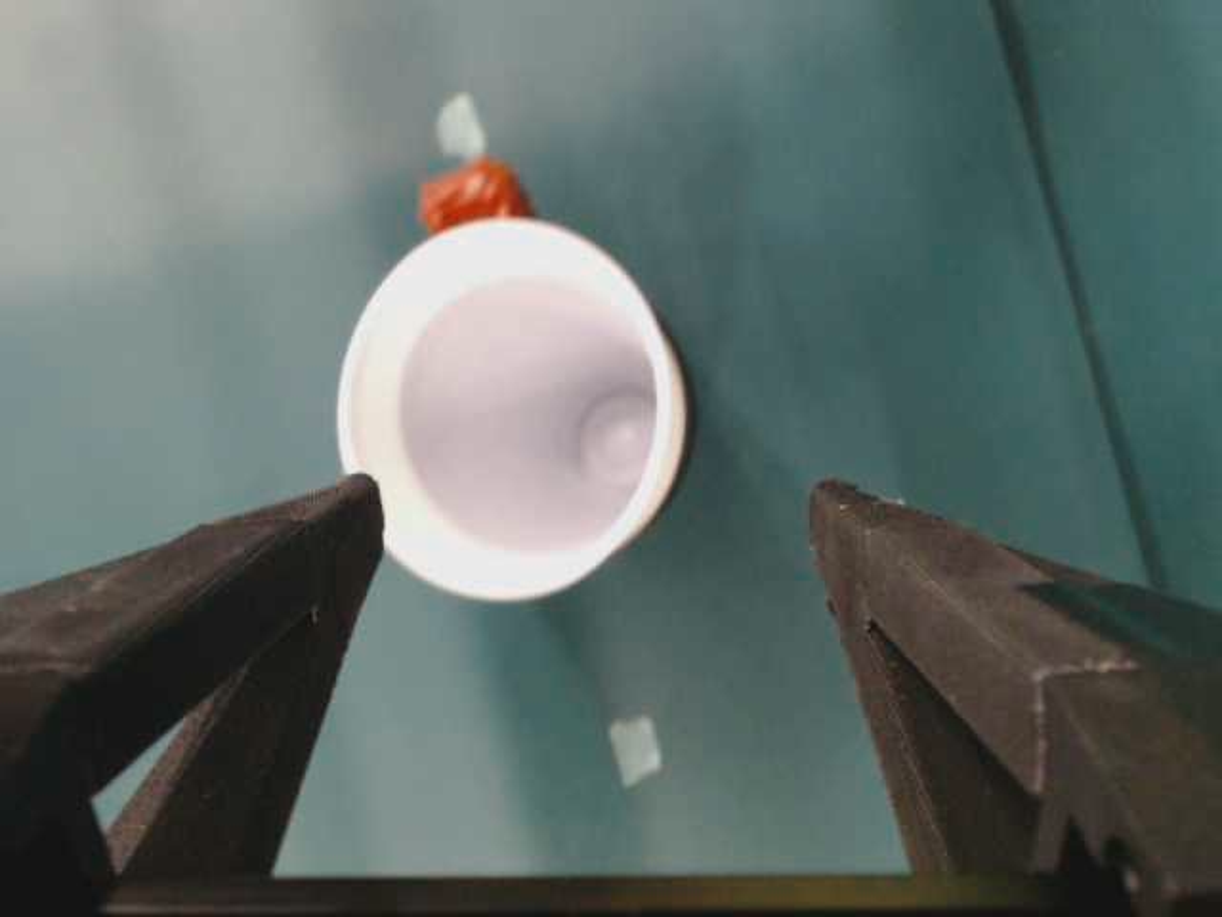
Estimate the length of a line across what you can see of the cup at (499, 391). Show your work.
Actual size ≈ 7.9 cm
Edge pixels: (422, 244), (593, 570)
Size in pixels = √((593 - 422)² + (570 - 244)²) = 368 px
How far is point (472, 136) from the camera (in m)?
0.331
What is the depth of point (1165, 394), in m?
0.324
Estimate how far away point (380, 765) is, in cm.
34.3
